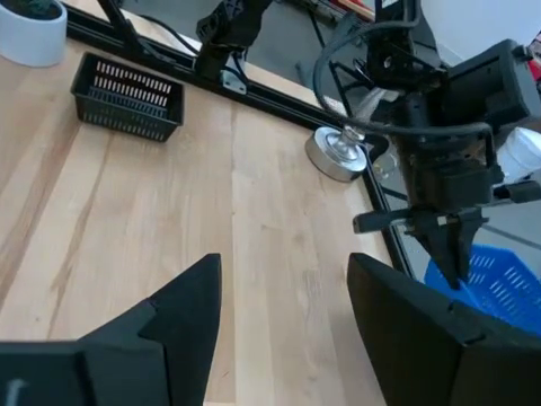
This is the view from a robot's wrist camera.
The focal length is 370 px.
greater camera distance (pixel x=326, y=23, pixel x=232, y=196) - pixel x=326, y=23
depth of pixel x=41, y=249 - 14.5 in
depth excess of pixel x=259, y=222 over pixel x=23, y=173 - 5.4 in
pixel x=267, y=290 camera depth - 18.8 in
